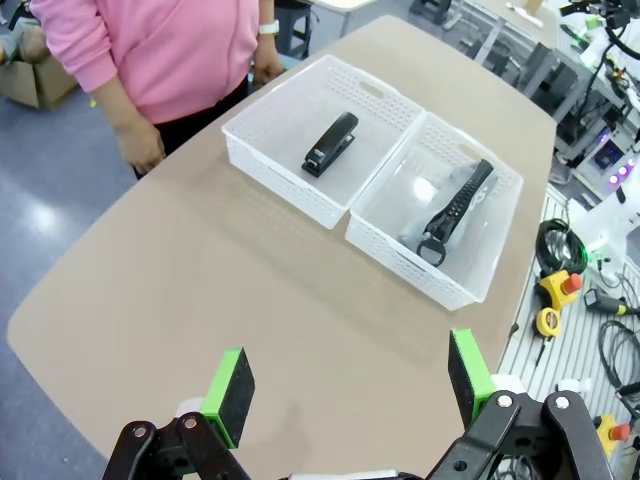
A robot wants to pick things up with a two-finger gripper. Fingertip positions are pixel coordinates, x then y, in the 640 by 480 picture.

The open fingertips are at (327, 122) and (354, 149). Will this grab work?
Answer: Yes

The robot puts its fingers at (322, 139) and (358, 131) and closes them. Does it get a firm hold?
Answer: No

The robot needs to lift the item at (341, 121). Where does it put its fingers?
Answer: [[313, 135], [347, 161]]

